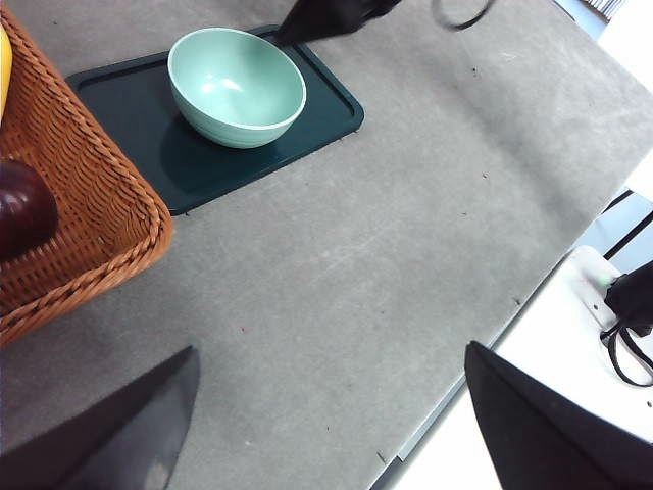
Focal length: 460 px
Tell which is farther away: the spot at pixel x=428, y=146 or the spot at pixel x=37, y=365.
the spot at pixel x=428, y=146
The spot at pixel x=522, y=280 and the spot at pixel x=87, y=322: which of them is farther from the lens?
the spot at pixel x=522, y=280
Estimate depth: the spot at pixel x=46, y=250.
approximately 332 millimetres
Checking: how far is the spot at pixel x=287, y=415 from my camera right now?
approximately 339 millimetres
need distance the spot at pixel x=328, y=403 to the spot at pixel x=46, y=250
approximately 233 millimetres
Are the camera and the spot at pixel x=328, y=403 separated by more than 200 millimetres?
yes
